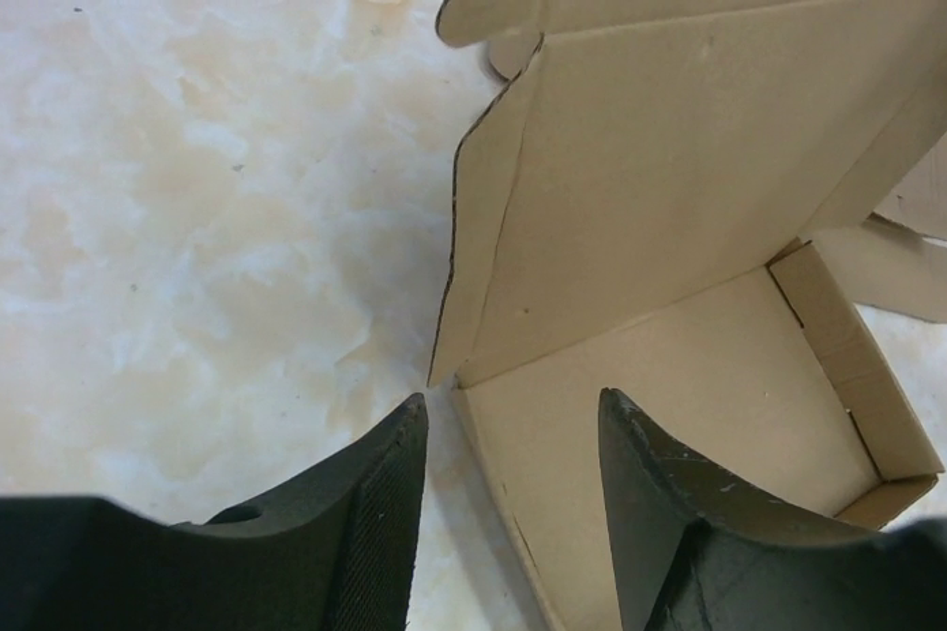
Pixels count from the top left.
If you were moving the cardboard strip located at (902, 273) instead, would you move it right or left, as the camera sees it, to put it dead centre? Left
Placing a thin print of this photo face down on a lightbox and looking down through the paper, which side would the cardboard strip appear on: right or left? Left
